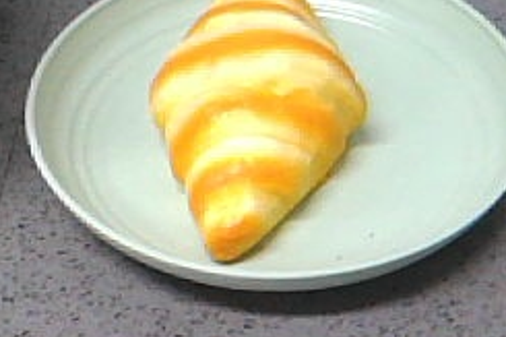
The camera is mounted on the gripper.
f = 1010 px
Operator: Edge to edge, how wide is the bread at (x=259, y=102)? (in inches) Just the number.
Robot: 2.9
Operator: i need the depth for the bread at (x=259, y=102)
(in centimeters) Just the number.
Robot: 37.0
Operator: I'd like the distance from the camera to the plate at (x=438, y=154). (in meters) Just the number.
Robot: 0.403
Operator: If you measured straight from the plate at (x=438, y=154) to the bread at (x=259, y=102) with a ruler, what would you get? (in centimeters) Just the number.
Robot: 8.1
